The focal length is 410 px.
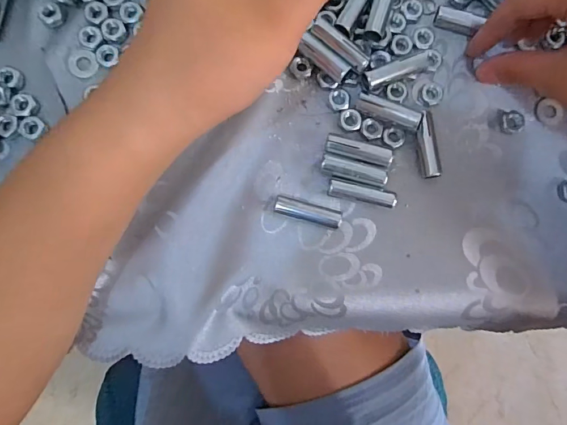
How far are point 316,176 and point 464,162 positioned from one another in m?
0.091

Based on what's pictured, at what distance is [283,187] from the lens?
0.241 m

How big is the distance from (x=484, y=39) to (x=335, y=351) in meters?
0.241

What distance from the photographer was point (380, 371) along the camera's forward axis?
33.5 centimetres

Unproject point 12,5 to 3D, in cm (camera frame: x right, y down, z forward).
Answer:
(-15.8, -12.1, 24.8)

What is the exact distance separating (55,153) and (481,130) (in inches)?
8.89

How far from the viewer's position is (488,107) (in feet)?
0.800

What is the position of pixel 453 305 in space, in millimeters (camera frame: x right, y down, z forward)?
(101, 55, 236)

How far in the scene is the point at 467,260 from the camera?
23.5 cm

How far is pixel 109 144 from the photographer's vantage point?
0.158m

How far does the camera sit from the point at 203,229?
0.236 m

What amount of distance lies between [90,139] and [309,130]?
12.4 centimetres

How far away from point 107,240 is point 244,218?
0.073 m

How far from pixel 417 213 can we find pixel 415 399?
195mm

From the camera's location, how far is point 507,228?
9.33 inches

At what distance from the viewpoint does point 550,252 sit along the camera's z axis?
0.774ft

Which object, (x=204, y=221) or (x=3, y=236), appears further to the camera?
(x=204, y=221)

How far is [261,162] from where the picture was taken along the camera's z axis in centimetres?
24.1

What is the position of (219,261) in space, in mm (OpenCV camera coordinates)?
(-36, 28, 233)

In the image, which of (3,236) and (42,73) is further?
(42,73)
